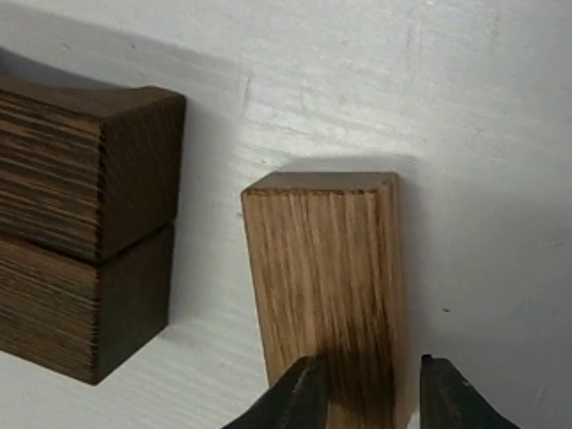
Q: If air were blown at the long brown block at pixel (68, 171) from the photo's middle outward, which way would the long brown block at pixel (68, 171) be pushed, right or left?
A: Left
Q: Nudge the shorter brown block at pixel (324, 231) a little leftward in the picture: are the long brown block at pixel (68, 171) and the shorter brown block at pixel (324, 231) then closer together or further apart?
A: Closer together
